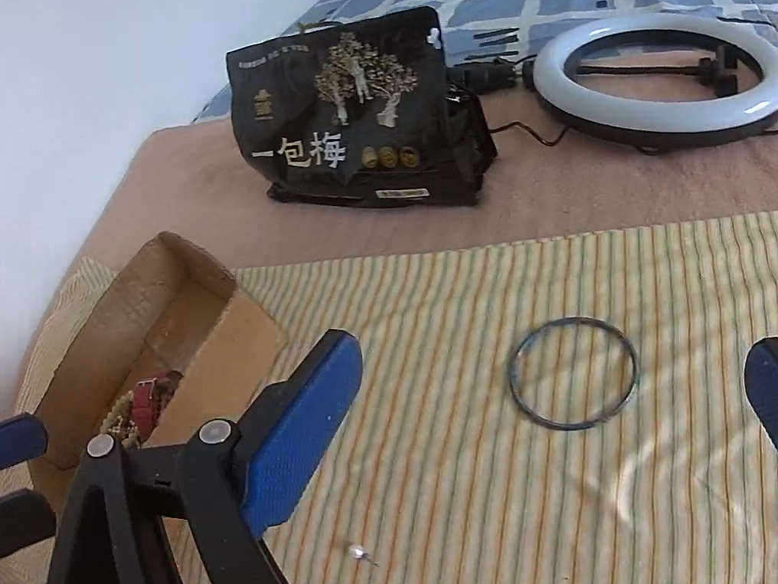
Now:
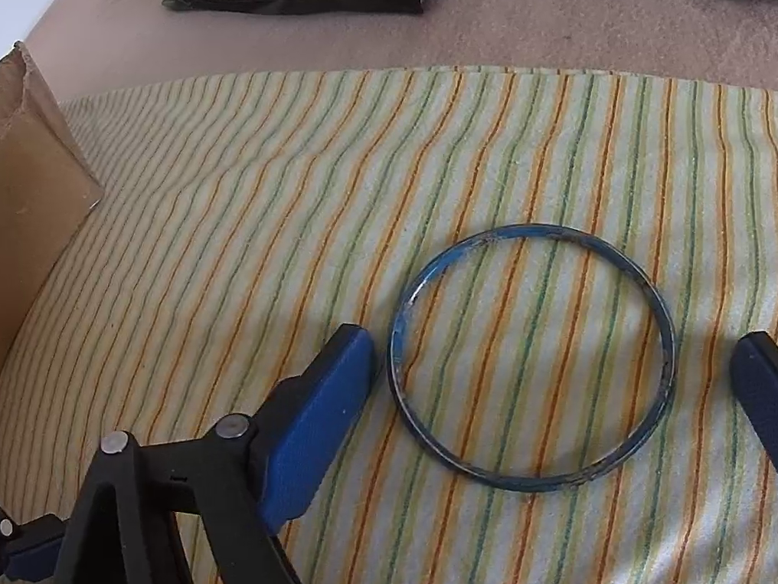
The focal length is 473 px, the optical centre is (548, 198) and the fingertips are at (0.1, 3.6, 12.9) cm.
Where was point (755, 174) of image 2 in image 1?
[672, 273]
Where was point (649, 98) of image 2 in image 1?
[615, 242]
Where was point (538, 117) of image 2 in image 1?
[559, 264]
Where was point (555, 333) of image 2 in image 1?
[583, 364]
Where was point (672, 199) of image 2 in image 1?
[630, 294]
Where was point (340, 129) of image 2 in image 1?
[455, 285]
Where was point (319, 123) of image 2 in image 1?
[441, 283]
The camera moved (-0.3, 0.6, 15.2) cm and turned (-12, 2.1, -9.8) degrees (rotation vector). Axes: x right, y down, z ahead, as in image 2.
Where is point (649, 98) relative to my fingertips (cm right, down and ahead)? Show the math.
In image 1: (615, 242)
Lens distortion: too large to triangulate
Estimated depth: about 15.8 cm
Right of the camera = (x - centre x) * depth / focal length = (649 - 548) * 15.8 / 473 = 3.4 cm
Down from the camera = (y - centre y) * depth / focal length = (98 - 198) * 15.8 / 473 = -3.3 cm
From the fingertips = (right, down, depth) - fingertips = (3.4, -3.3, 15.8) - (0.1, 3.6, 12.9) = (3.3, -6.9, 2.9) cm
Is that point where the fingertips would close? no
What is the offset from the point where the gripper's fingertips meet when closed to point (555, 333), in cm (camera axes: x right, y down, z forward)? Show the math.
In image 1: (583, 364)
Lens distortion: too large to triangulate
Estimated depth: about 11.2 cm
Right of the camera = (x - centre x) * depth / focal length = (555 - 548) * 11.2 / 473 = 0.2 cm
Down from the camera = (y - centre y) * depth / focal length = (333 - 198) * 11.2 / 473 = 3.2 cm
From the fingertips = (right, down, depth) - fingertips = (0.2, 3.2, 11.2) - (0.1, 3.6, 12.9) = (0.1, -0.4, -1.7) cm
Is that point where the fingertips would close? yes
